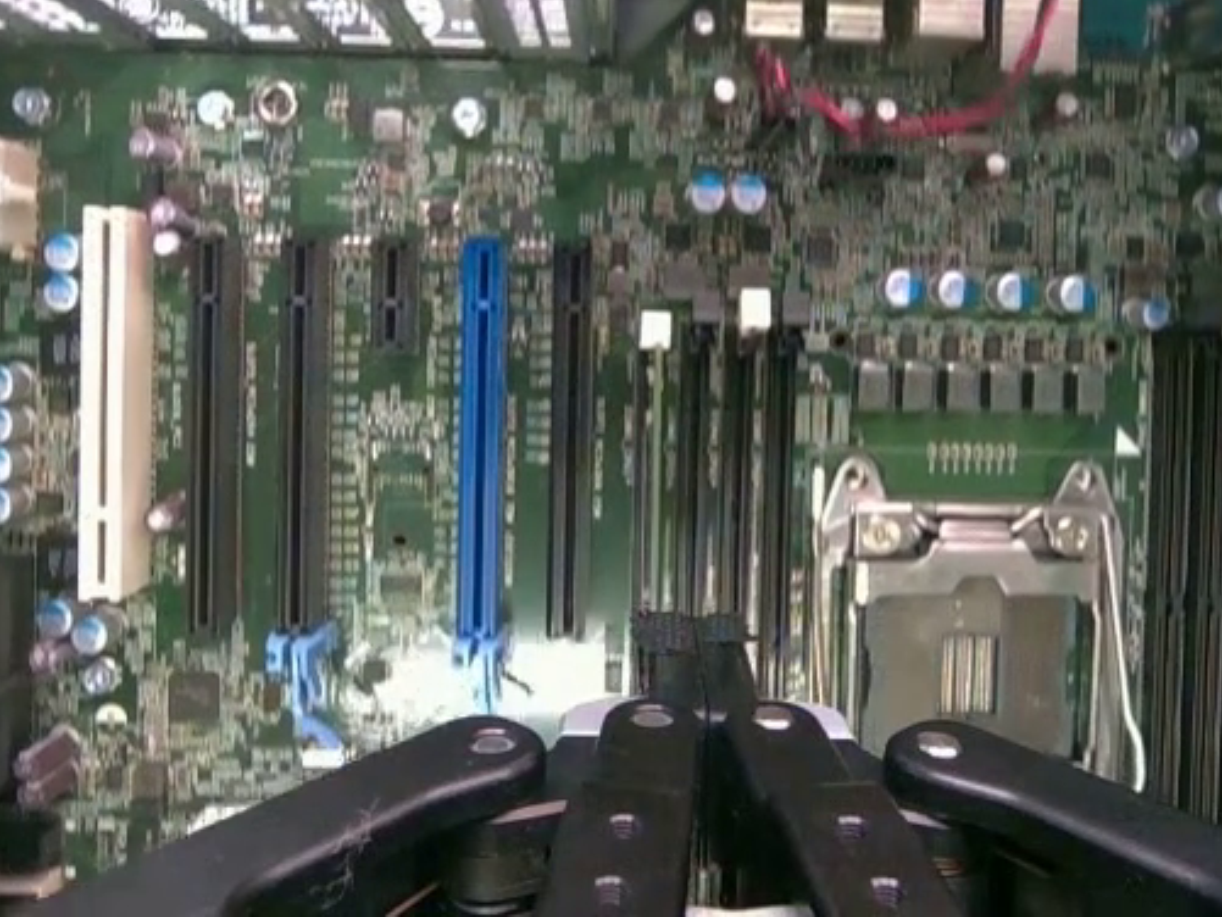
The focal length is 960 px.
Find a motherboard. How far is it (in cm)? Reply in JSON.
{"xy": [440, 369], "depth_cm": 22.6}
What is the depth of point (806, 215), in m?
0.229
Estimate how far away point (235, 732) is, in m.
0.225
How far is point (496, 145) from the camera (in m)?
0.225
